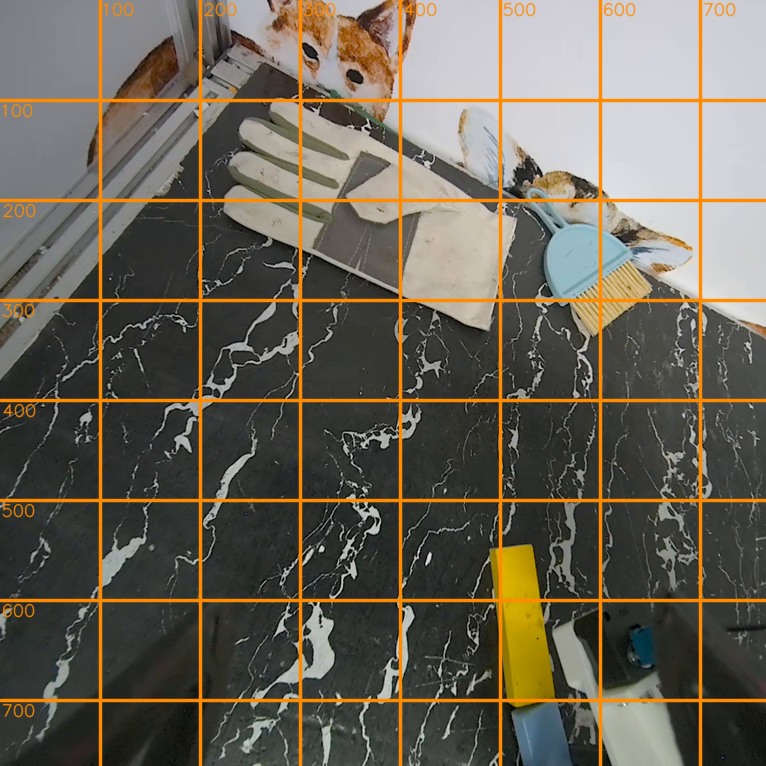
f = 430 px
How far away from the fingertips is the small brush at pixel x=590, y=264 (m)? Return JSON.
{"value_m": 0.410}

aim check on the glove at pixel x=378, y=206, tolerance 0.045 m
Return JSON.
{"value": false}

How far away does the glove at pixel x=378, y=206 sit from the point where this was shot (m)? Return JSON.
{"value_m": 0.385}

